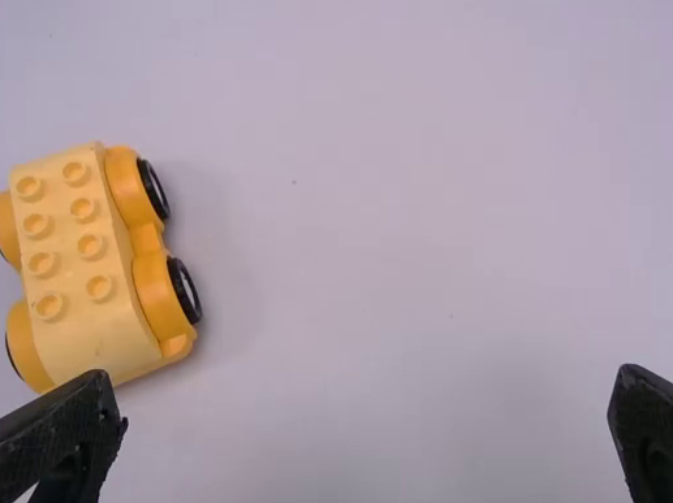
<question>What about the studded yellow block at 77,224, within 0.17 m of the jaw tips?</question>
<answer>Yes.</answer>
